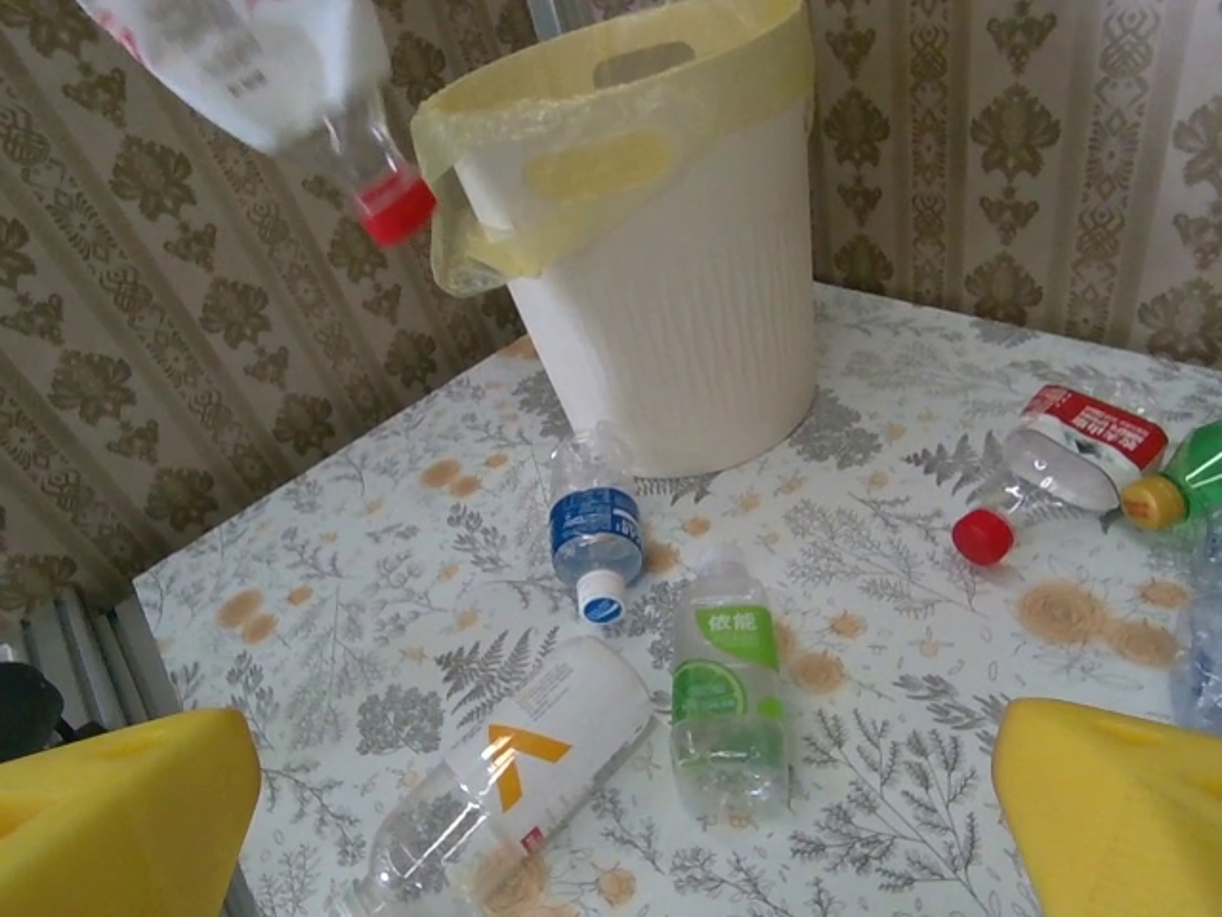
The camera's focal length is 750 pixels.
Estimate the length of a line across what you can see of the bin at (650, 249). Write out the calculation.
Real size ≈ 26.8 cm
Edge pixels: (433, 240), (811, 237)
Size in pixels = √((811 - 433)² + (240 - 237)²) = 378 px
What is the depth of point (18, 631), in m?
0.677
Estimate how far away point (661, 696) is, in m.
0.451
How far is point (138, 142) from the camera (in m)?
0.635
